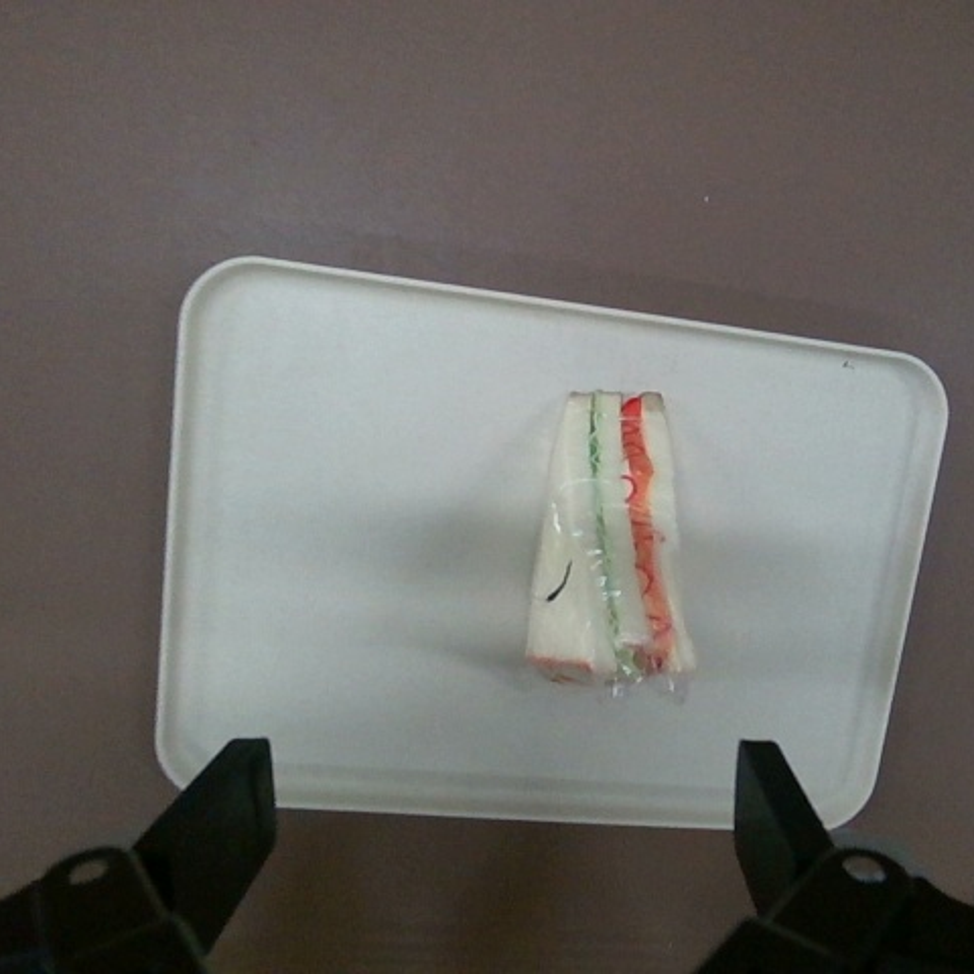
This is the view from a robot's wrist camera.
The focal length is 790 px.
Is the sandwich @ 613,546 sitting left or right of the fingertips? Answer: Right
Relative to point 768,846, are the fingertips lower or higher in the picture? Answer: Higher
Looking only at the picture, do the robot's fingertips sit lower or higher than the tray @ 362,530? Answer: Lower
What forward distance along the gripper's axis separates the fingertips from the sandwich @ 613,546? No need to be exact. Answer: Roughly 19 cm
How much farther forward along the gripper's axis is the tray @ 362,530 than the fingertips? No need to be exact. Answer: Roughly 22 cm
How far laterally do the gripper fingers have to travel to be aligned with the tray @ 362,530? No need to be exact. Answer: 9 cm to the left
